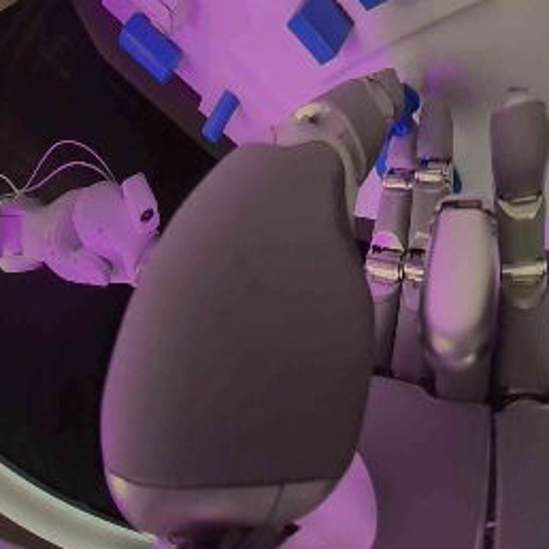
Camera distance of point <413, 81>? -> Looks like 108 mm.
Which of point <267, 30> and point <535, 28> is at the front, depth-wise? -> Point <535, 28> is nearer.
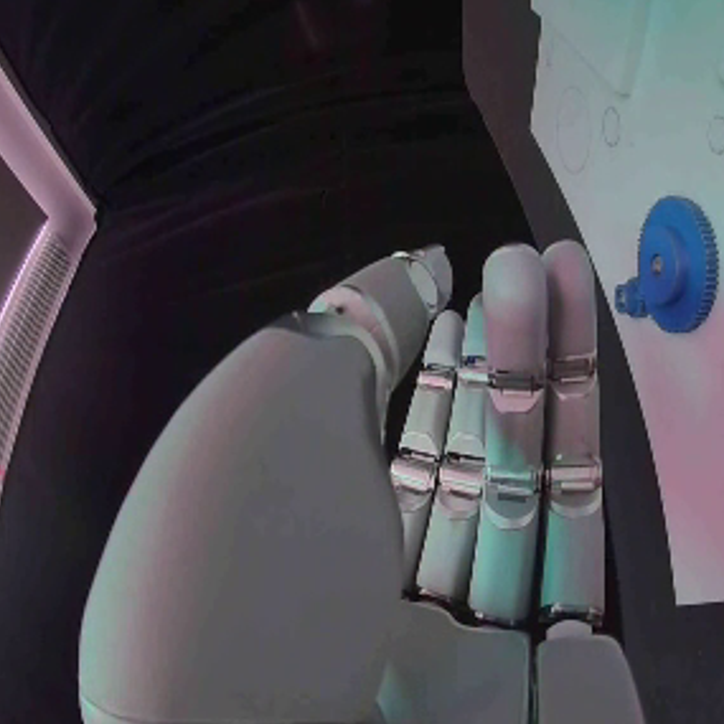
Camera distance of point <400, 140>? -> Looks like 898 mm.
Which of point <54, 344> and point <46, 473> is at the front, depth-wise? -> Point <46, 473> is nearer.
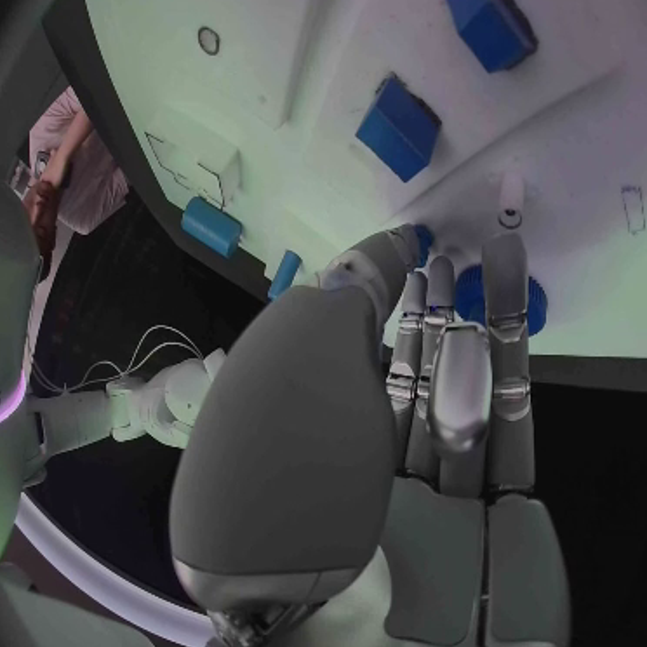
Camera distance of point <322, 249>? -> Looks like 178 mm.
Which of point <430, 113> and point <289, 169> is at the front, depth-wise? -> Point <430, 113> is nearer.
